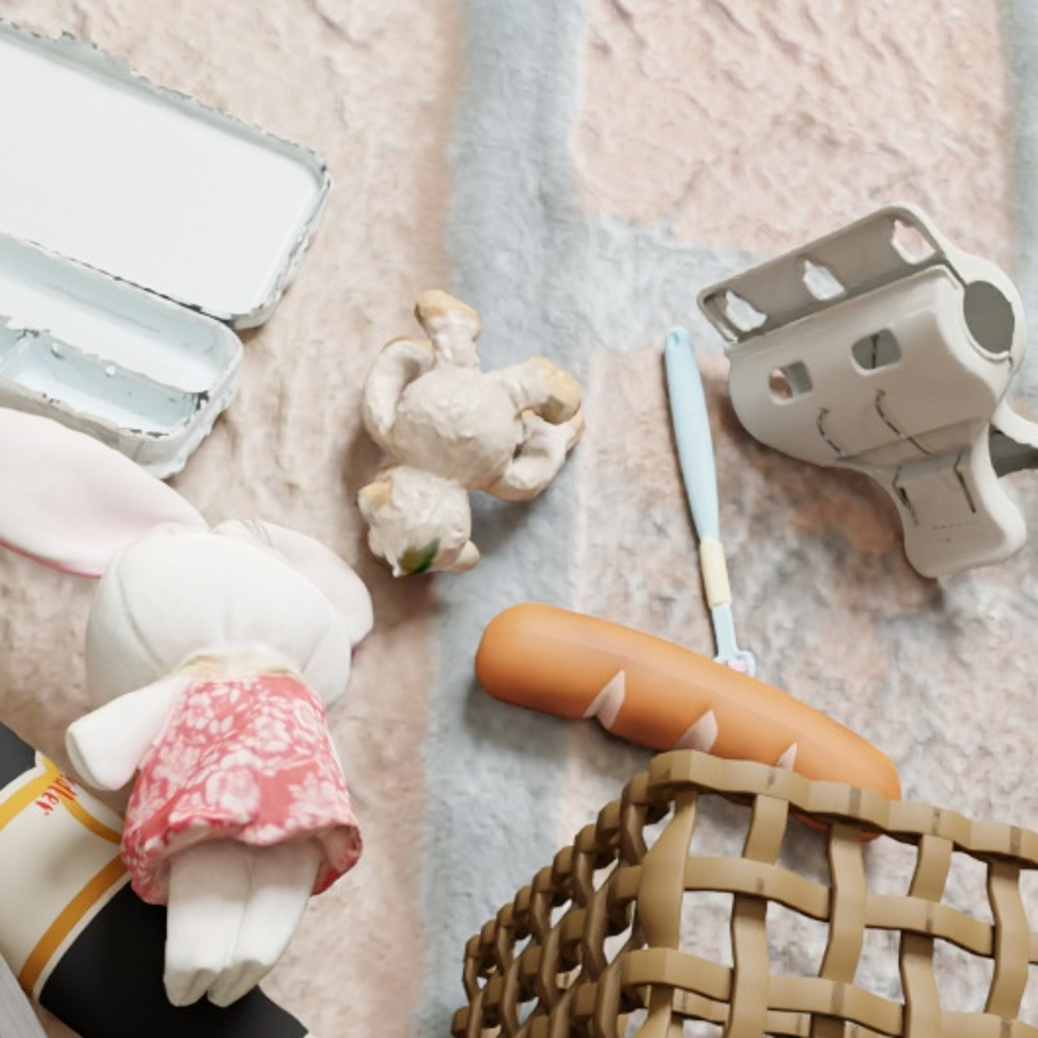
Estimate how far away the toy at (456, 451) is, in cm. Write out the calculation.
Endpoints: (541, 356), (394, 576)
Physical span ≈ 9.6 cm
Span in the image = √((541 - 394)² + (576 - 356)²) = 265 px
Focal length ≈ 1800 px
Distance = focal length × physical span / span in the image = 1800 × 9.6 / 265 = 65.2 cm
